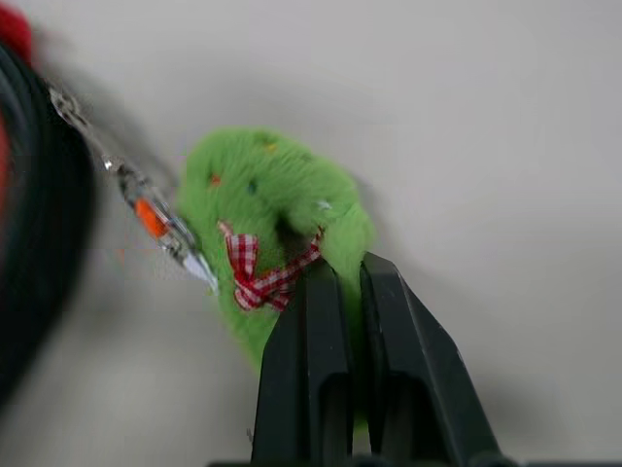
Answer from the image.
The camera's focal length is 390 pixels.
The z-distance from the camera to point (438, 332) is 68 millimetres.
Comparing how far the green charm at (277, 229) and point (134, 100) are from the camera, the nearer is the green charm at (277, 229).
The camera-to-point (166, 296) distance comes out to 109 millimetres.
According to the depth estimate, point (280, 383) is 62 millimetres from the camera.
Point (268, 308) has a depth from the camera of 89 millimetres.
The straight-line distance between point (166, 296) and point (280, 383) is 60 millimetres.
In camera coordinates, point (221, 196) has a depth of 95 millimetres.
